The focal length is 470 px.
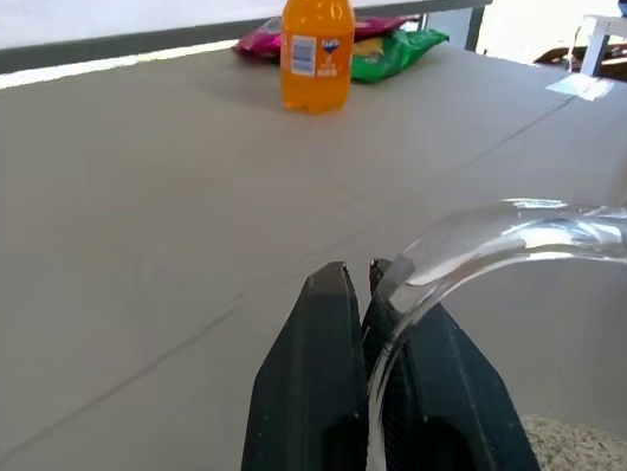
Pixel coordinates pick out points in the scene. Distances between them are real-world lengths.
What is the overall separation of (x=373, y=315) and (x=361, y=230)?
7.27 inches

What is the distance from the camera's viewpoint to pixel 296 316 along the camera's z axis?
0.073 m

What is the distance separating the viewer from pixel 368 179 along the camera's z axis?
316 millimetres

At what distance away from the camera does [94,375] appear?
6.69 inches

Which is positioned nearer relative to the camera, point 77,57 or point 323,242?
point 323,242

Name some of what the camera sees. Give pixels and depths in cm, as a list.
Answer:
- orange bottle [317,27]: 37.2 cm

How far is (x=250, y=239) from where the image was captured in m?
0.249

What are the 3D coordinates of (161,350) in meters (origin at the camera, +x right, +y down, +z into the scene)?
(-0.060, 0.046, 0.182)

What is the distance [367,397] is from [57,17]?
0.683 metres

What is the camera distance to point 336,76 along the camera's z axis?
0.398 meters

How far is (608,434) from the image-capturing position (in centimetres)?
15.3

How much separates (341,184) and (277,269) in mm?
100

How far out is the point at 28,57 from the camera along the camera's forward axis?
0.566 m

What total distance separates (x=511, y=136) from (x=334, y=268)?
0.365 metres

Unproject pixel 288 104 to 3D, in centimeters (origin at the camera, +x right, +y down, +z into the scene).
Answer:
(-2.3, -11.9, 42.5)

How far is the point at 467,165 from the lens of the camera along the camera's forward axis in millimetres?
342

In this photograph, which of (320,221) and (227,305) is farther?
(320,221)

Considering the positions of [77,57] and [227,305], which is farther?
[77,57]
